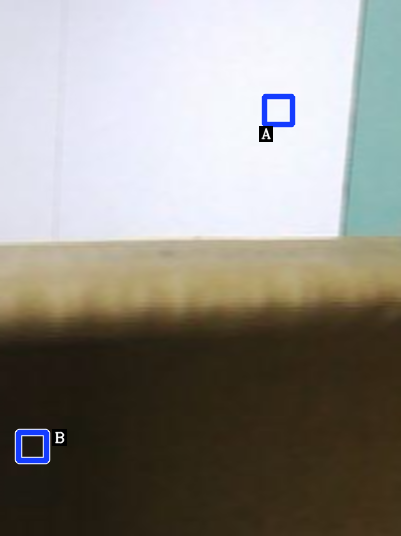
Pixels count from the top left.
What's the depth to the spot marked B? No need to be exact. Roughly 18 centimetres
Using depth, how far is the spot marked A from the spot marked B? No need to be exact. Roughly 157 centimetres
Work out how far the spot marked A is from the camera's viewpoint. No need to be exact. Roughly 171 centimetres
